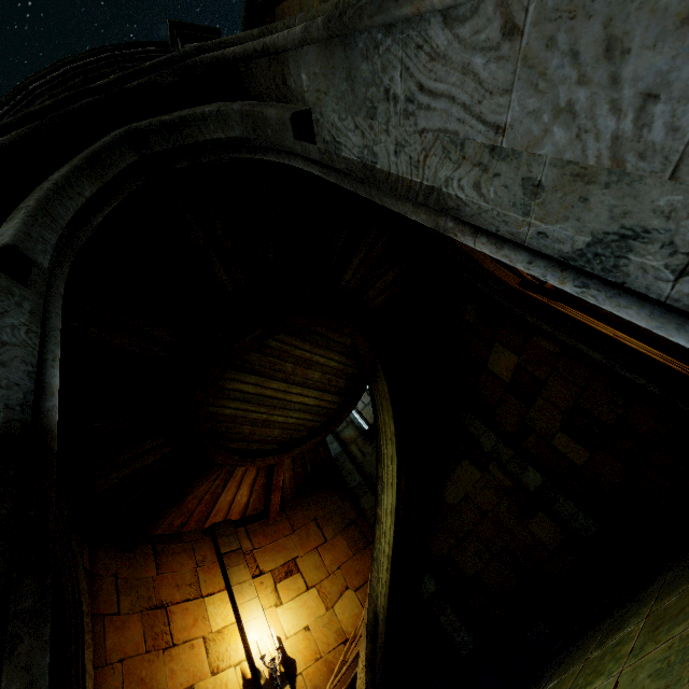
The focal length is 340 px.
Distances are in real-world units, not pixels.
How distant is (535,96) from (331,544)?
963cm

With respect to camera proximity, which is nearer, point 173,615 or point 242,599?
point 173,615

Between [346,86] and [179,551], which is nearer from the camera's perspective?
[346,86]

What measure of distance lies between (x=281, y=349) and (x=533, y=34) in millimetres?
5498

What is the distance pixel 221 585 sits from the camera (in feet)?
23.9

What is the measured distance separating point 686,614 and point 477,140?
16.1 ft

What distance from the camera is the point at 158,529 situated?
730cm

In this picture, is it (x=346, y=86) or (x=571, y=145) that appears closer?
(x=571, y=145)

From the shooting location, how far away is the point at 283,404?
22.3 feet

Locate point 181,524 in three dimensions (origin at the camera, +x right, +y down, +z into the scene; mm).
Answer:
(-3606, 3987, 7617)

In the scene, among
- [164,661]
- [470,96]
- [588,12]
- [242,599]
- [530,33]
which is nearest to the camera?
[588,12]

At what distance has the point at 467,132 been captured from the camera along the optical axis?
983 mm

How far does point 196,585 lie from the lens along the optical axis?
23.0ft

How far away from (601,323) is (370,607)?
5648 millimetres

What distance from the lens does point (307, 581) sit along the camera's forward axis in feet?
26.0

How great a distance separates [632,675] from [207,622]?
6664 mm

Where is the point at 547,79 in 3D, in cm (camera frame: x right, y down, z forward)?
(45, -58, 76)

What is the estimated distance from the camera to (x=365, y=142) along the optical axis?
1.40 m

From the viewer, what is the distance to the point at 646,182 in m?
0.69

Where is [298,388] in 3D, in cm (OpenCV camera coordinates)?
(-90, 86, 677)

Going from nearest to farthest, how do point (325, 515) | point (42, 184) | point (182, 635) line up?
point (42, 184), point (182, 635), point (325, 515)

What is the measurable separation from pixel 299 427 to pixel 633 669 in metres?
5.78

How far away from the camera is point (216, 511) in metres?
8.05
